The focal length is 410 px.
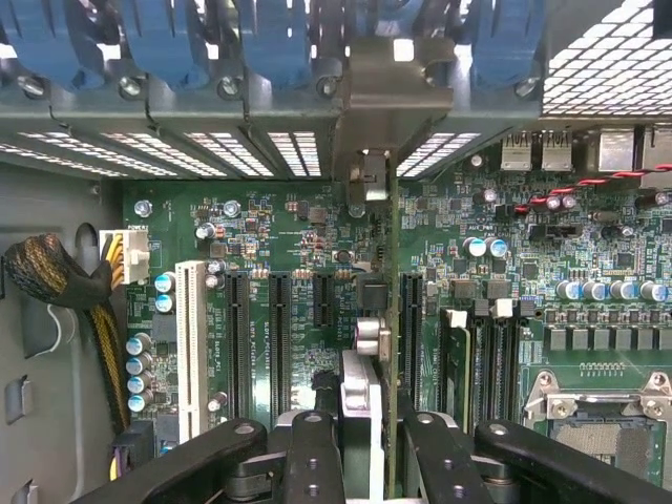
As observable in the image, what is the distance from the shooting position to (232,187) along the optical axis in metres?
0.20

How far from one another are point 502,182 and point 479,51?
132 millimetres

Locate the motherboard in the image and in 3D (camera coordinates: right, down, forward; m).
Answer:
(272,232), at (-0.030, -0.012, 0.196)

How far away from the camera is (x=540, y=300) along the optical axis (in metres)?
0.20

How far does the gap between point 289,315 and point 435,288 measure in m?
0.07

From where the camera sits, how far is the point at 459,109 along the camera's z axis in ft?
0.28

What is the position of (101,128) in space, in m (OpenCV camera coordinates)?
(-0.054, -0.030, 0.095)

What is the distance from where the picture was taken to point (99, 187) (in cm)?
18.6

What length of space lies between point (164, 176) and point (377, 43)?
0.13m

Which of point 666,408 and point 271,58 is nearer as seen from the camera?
point 271,58

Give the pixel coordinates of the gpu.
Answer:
(392,293)

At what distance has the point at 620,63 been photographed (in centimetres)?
10.8

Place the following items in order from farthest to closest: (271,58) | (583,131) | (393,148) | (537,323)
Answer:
(537,323) > (583,131) > (393,148) > (271,58)

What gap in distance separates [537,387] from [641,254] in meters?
0.08

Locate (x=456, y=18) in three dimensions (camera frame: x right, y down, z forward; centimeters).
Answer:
(2.3, -4.6, 7.8)

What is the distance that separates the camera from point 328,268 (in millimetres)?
197

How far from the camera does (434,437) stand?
0.317 ft

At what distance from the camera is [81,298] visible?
5.42 inches

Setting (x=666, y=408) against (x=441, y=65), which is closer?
(x=441, y=65)
